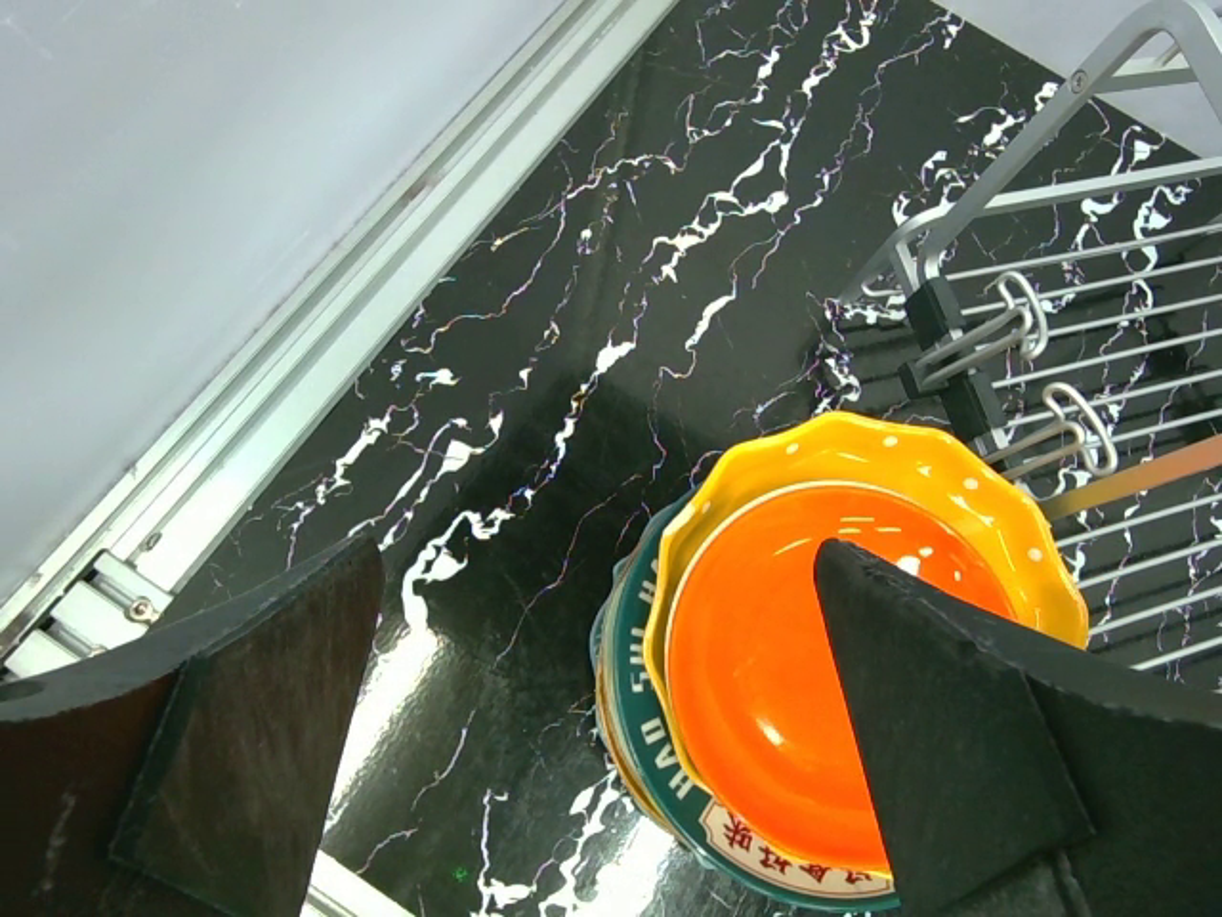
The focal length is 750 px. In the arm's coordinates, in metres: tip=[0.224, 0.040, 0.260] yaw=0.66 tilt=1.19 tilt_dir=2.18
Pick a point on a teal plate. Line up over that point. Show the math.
Teal plate: at (722, 841)
Where the gripper would land: (548, 657)
Error right in the picture ~ 0.071 m
Error up in the picture ~ -0.078 m
Picture right, in the arm's axes = (cos(yaw), sin(yaw)) = (cos(0.66), sin(0.66)) = (0.790, 0.613)
Picture up, in the arm's axes = (-sin(yaw), cos(yaw)) = (-0.613, 0.790)
Move = error right * picture right + error up * picture up = 0.071 * (0.790, 0.613) + (-0.078) * (-0.613, 0.790) = (0.104, -0.018) m
Goal = tip + move = (0.224, 0.040) + (0.104, -0.018) = (0.328, 0.022) m
Distance to move = sqrt(0.104**2 + (-0.018)**2) = 0.106 m
Already lined up (within 0.02 m)? 0.106 >= 0.02, so no
